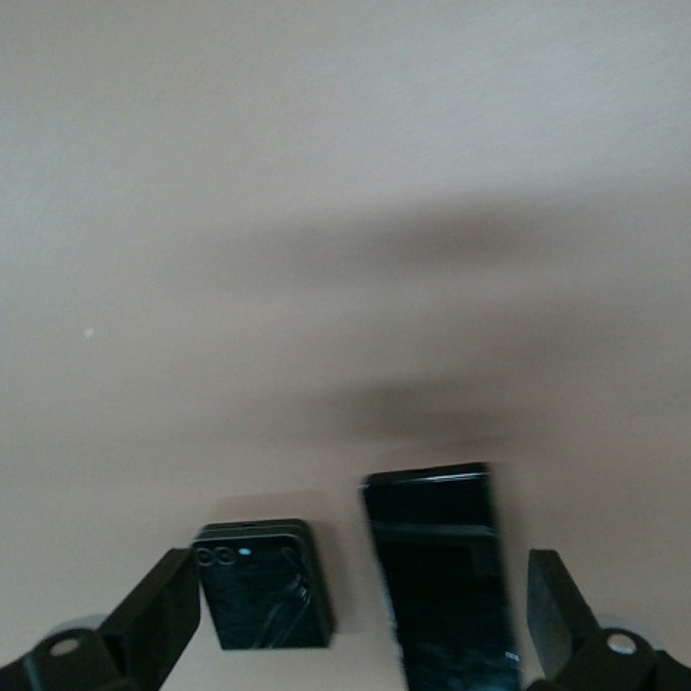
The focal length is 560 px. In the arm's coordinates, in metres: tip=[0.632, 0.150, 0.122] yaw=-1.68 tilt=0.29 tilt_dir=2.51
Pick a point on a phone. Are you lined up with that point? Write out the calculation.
Phone: pixel (431, 517)
Where the gripper would land: (415, 387)
Gap right in the picture: about 0.009 m
Gap up in the picture: about -0.069 m
Picture right, in the arm's axes = (cos(yaw), sin(yaw)) = (cos(-1.68), sin(-1.68)) = (-0.109, -0.994)
Picture up, in the arm's axes = (-sin(yaw), cos(yaw)) = (0.994, -0.109)
Move = gap right * picture right + gap up * picture up = 0.009 * (-0.109, -0.994) + (-0.069) * (0.994, -0.109) = (-0.070, -0.001) m
Target = tip + move = (0.632, 0.150) + (-0.070, -0.001) = (0.562, 0.149) m
Distance to move = sqrt((-0.070)^2 + (-0.001)^2) = 0.070 m
Lined up (within 0.02 m)? 0.070 >= 0.02, so no
